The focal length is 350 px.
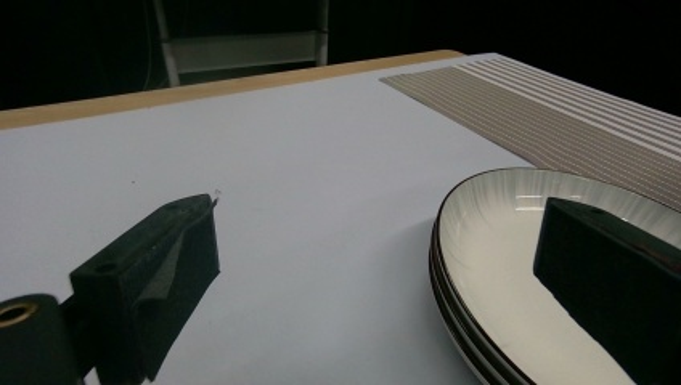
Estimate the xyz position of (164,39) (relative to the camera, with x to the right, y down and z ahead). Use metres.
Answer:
(-0.718, -0.630, 1.421)

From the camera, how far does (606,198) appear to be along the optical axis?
9.22 inches

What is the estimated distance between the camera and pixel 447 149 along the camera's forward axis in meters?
0.349

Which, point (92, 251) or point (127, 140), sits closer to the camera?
point (92, 251)

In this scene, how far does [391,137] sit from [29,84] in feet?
5.181

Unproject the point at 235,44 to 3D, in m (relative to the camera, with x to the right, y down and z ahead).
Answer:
(-0.477, -0.682, 1.594)

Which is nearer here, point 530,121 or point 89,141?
point 89,141

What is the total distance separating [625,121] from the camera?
0.432 metres

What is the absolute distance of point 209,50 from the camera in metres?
1.560

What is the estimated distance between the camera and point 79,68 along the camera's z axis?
1329 millimetres

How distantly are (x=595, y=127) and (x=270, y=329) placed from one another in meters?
0.438

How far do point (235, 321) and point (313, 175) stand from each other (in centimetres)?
14.4

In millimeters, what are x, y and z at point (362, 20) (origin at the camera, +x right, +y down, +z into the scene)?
(108, -802, 1612)

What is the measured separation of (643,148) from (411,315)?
36.1 centimetres

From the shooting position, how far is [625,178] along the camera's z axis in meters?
0.327

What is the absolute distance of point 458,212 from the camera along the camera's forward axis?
0.214 meters

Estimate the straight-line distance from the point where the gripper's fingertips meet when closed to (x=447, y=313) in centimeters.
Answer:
7.4

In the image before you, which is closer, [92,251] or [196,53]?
[92,251]

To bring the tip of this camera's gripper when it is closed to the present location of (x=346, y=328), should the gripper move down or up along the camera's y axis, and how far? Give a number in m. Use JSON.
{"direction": "down", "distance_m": 0.067}

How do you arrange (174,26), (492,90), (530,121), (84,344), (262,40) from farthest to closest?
(262,40) > (174,26) > (492,90) > (530,121) > (84,344)

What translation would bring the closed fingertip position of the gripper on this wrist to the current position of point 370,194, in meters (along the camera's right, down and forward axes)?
(0.015, -0.004, 0.169)

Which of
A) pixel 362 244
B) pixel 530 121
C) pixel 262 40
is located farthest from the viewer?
pixel 262 40

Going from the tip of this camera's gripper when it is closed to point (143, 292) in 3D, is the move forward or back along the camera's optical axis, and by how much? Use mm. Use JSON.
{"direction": "back", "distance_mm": 50}

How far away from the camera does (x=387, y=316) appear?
0.640ft

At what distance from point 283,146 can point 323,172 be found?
55mm

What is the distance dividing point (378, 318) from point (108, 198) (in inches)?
8.26

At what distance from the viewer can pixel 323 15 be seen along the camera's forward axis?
166.2 cm
